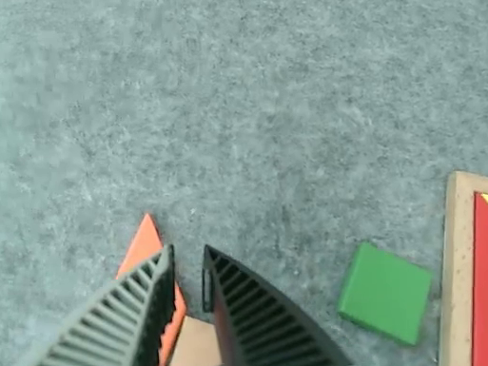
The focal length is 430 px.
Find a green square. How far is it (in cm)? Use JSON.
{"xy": [383, 296], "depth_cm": 19.4}
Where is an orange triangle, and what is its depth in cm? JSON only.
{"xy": [196, 357], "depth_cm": 18.0}
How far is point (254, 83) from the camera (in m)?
0.24
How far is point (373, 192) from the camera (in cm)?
22.2
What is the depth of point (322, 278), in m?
0.20
